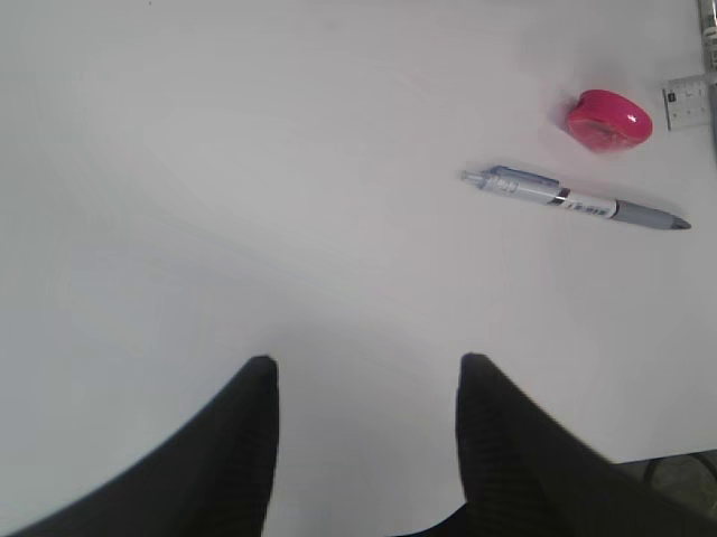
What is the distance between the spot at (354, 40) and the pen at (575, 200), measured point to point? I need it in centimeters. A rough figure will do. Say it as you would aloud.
Fifteen centimetres
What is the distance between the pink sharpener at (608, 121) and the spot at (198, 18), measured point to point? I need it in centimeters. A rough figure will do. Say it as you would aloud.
Twenty-two centimetres
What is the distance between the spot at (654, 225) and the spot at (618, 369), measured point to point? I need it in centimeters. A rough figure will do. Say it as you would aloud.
Nine centimetres
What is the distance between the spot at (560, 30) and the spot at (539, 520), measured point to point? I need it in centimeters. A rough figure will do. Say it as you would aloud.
Thirty-one centimetres
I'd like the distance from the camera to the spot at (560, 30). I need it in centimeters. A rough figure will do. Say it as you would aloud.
Thirty-two centimetres
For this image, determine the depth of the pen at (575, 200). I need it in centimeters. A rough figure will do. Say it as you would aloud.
Thirty-two centimetres
